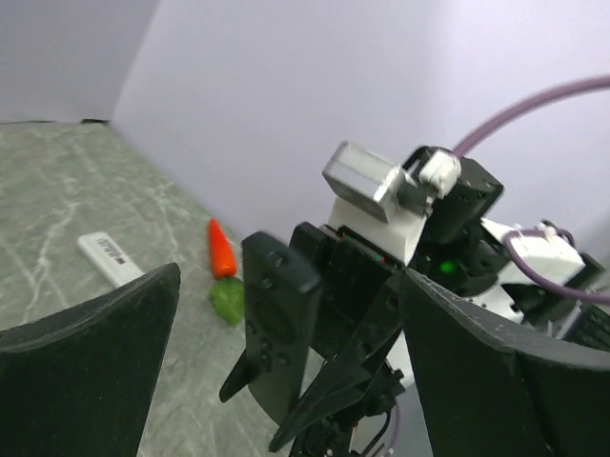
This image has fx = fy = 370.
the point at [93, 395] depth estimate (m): 0.089
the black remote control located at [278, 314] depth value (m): 0.161
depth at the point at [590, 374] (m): 0.050
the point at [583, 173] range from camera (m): 0.653
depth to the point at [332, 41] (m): 0.693
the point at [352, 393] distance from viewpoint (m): 0.248
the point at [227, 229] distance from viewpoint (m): 0.835
